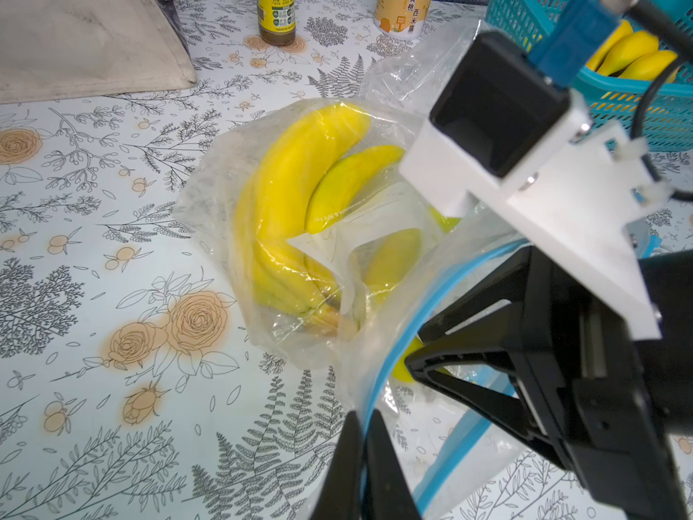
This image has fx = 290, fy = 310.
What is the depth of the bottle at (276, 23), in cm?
33.6
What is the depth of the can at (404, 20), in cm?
40.4
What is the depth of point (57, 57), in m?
0.251
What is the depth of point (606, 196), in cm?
9.2
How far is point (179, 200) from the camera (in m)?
0.252
